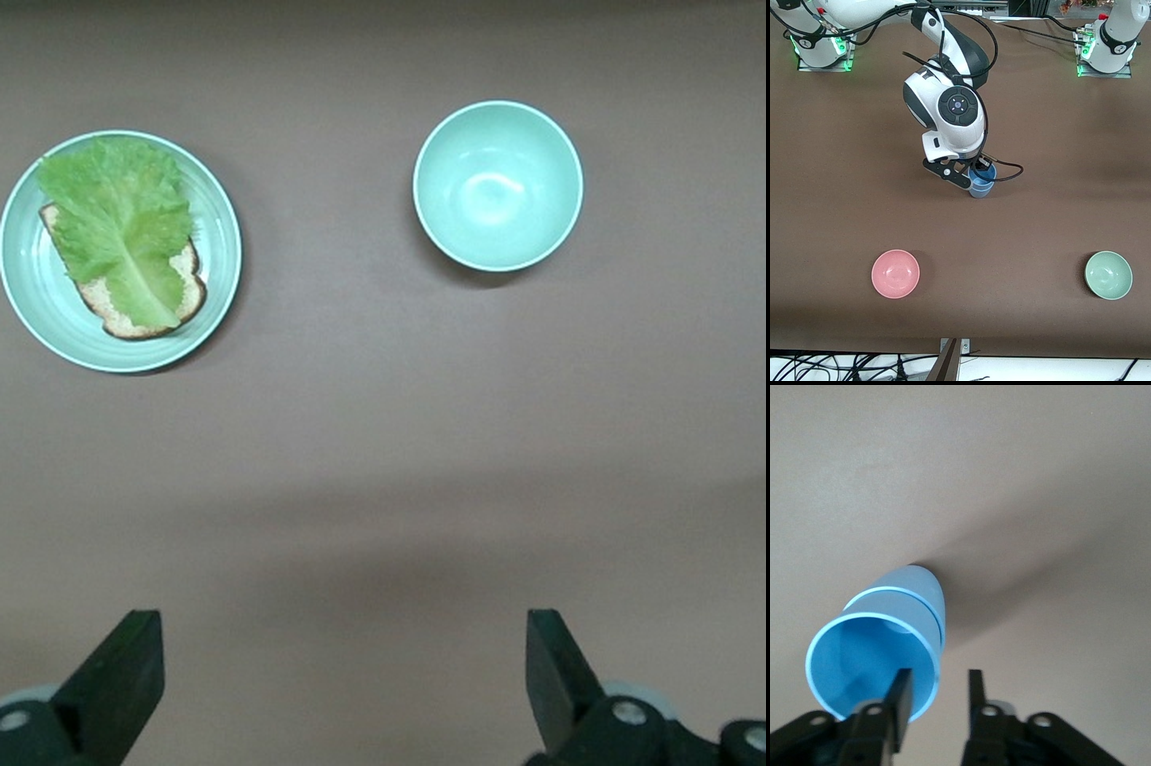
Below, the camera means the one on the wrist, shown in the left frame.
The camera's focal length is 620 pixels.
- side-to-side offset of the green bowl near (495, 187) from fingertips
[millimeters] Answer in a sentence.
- Centering the tool tip on the green bowl near (495, 187) calls for a sideways translation of 104 mm right.
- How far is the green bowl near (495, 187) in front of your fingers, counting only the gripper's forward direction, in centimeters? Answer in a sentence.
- The forward distance from the fingertips along the approach axis to the green bowl near (495, 187) is 38.2 cm.
